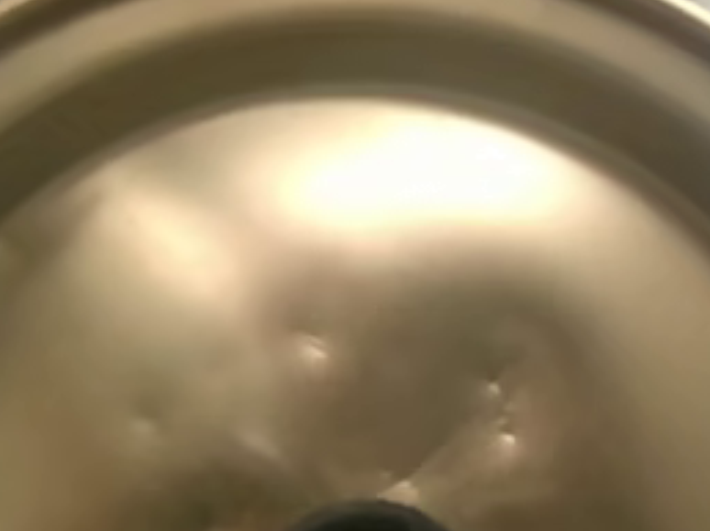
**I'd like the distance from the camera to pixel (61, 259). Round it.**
15 centimeters.

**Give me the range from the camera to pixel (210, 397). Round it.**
15 centimeters.

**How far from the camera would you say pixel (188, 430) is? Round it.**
15 centimeters.

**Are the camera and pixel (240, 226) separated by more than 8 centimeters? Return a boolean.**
True

